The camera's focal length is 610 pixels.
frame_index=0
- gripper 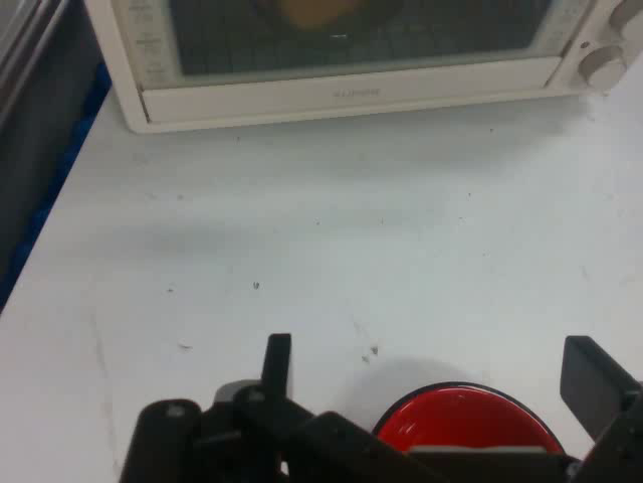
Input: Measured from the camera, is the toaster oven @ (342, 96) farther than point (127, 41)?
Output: yes
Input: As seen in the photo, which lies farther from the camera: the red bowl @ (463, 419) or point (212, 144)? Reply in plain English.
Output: It would be point (212, 144).
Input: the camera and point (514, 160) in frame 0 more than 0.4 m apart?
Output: yes
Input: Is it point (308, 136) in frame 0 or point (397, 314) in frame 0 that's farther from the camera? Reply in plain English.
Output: Point (308, 136) in frame 0 is deeper.
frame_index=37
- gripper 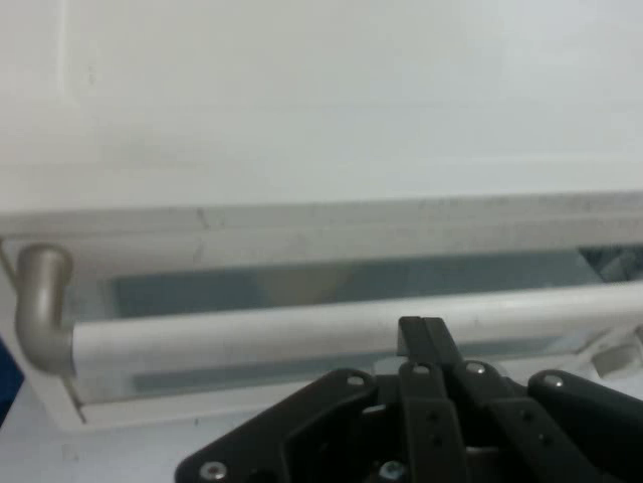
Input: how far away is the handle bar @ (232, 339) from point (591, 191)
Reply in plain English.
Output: Roughly 0.183 m.
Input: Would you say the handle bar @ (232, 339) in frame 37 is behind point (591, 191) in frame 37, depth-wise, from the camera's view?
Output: no
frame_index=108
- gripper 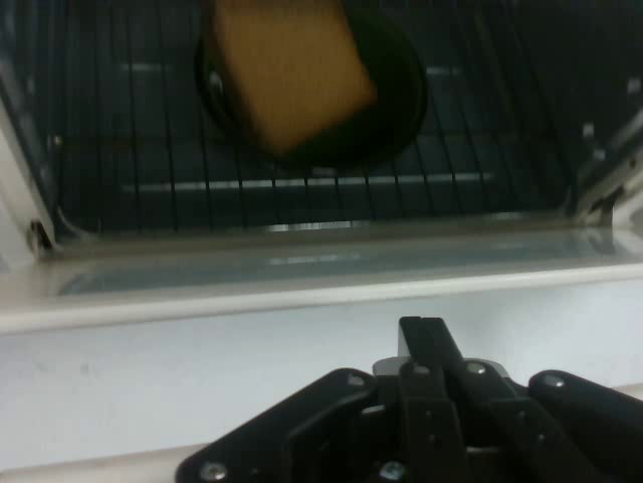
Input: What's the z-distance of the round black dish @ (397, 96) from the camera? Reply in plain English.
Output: Roughly 0.467 m.
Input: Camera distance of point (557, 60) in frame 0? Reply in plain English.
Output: Depth: 0.600 m.
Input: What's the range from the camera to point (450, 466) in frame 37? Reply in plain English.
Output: Depth: 0.097 m.
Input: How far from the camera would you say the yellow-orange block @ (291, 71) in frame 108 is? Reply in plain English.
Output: 0.437 m or so.
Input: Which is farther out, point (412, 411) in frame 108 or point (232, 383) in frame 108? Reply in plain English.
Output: Point (232, 383) in frame 108 is further away.
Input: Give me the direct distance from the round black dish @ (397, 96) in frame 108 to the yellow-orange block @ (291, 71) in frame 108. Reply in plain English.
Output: Close to 0.085 m.
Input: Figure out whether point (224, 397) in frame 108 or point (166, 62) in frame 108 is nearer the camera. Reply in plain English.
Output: point (224, 397) in frame 108
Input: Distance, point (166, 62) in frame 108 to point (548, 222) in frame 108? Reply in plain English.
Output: I get 0.338 m.
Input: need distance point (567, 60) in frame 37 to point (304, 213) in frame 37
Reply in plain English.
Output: approx 0.178 m
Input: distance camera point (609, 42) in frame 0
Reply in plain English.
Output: Its depth is about 0.587 m.
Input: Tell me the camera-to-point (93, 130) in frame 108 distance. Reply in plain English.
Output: Point (93, 130) in frame 108 sits about 0.480 m away.
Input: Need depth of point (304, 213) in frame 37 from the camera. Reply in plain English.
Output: The camera is 0.262 m from point (304, 213) in frame 37.
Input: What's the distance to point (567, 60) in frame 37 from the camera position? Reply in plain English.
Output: Depth: 0.331 m.
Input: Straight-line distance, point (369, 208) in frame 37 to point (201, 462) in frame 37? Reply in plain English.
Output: It comes to 0.178 m.
